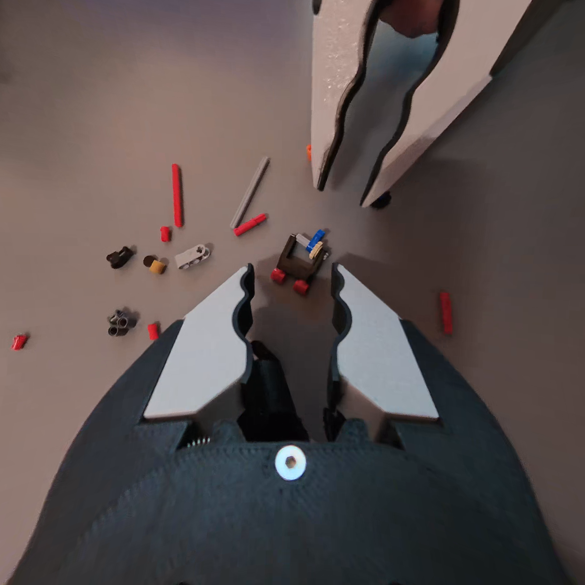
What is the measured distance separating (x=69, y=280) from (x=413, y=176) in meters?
0.25

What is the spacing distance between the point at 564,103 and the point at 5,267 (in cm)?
40.1

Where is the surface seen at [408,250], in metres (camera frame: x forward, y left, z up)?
(0.153, -0.072, 0.026)

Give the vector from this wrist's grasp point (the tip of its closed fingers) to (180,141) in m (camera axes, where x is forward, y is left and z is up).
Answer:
(0.033, 0.084, 0.098)

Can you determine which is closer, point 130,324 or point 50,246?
point 130,324

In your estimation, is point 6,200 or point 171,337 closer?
point 171,337

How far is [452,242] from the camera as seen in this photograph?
150 millimetres

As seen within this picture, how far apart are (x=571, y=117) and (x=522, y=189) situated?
5.7 cm

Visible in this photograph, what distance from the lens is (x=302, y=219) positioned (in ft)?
0.54

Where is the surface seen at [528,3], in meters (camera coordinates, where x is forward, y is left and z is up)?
(0.079, -0.076, 0.093)

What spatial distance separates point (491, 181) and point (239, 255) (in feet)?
0.55

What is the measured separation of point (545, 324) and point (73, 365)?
0.962 feet

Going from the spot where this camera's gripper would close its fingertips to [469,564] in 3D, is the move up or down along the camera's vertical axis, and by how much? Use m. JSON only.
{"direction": "down", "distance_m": 0.057}

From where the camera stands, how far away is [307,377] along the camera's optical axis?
0.15m

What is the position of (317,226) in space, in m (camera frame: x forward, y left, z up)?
(0.162, -0.016, 0.043)

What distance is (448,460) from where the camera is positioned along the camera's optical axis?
53mm

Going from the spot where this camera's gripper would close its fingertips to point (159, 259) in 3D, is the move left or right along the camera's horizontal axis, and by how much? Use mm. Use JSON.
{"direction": "left", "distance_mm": 93}

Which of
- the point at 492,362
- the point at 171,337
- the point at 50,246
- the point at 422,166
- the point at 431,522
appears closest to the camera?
the point at 431,522

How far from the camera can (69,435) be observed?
0.16m

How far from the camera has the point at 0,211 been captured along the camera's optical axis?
0.635ft

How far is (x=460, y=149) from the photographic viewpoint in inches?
6.24

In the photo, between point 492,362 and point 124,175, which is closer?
point 492,362

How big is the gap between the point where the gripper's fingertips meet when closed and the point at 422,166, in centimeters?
10.8

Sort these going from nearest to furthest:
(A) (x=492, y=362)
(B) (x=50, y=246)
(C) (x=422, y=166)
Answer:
(A) (x=492, y=362) → (C) (x=422, y=166) → (B) (x=50, y=246)

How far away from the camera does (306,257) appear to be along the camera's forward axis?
0.16 meters

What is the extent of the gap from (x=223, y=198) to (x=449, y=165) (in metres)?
0.15

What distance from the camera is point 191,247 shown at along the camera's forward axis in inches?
6.70
